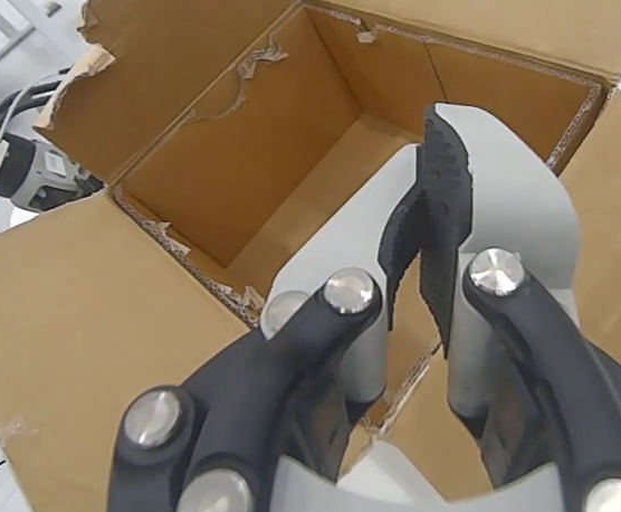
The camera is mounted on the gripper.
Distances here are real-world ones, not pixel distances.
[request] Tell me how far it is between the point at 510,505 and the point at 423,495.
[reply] around 36.5cm
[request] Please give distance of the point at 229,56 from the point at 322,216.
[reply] around 17.5cm
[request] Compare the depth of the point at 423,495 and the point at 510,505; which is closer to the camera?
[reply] the point at 510,505
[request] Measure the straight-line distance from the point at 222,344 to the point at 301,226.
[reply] around 24.7cm
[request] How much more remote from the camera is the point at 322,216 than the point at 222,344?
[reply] around 22.6cm
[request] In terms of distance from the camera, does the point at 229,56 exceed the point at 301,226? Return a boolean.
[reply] false
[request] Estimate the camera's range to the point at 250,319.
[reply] around 32.9cm
